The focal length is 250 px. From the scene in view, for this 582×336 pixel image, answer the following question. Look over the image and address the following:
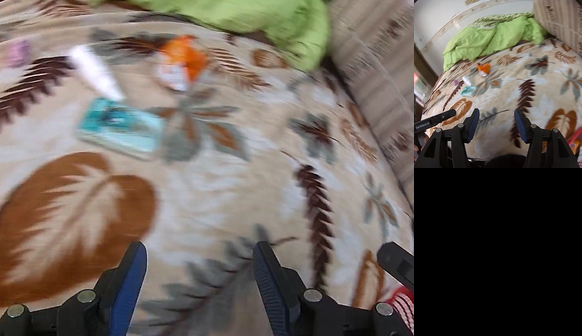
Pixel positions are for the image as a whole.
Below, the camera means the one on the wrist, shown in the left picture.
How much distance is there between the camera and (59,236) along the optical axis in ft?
0.513

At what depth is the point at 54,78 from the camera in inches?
9.75

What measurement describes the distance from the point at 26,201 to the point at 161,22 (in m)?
0.442

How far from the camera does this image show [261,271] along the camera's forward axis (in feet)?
0.342

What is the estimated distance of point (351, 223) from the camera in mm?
320

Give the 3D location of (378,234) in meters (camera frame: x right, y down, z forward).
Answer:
(0.288, 0.107, 0.341)

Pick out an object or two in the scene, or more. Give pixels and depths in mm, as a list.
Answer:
- leaf-patterned blanket (222, 195): 254 mm
- orange wrapper (182, 59): 293 mm
- teal wrapper (119, 127): 230 mm
- small purple scrap (19, 52): 219 mm

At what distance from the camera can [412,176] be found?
0.476 meters

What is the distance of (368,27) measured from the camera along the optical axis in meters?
0.534

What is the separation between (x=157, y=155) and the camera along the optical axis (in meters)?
0.252

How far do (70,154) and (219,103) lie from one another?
0.222 m

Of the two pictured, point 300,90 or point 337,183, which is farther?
point 300,90

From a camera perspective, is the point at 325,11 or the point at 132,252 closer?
the point at 132,252

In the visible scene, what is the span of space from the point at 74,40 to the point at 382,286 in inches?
23.73

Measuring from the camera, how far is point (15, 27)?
0.874ft

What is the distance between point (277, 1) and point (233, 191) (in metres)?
0.577

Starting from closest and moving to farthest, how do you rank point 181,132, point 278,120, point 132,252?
point 132,252 < point 181,132 < point 278,120

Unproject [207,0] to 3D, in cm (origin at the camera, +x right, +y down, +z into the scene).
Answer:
(0.4, -40.9, 51.5)
